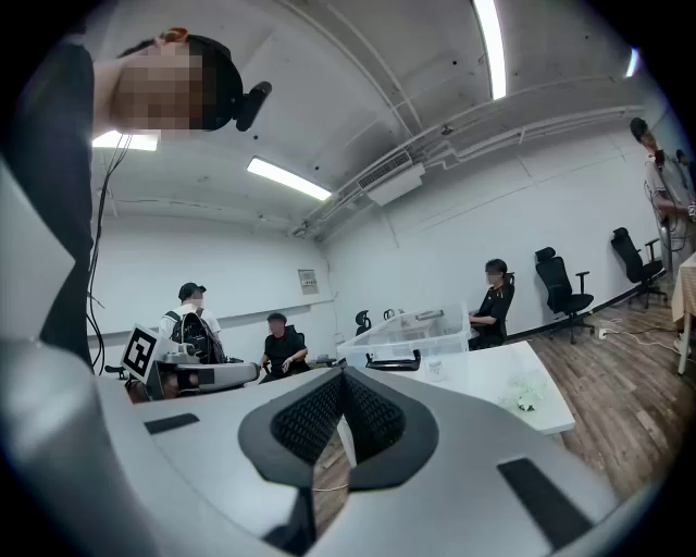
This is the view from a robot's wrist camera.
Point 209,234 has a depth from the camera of 2.15m.
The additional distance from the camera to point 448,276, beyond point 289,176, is 0.74m.
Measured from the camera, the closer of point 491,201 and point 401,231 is point 491,201.
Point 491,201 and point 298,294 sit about 3.78m from each other.
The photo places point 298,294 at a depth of 3.23m.
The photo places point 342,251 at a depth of 3.75m.
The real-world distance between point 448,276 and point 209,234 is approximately 3.97m.
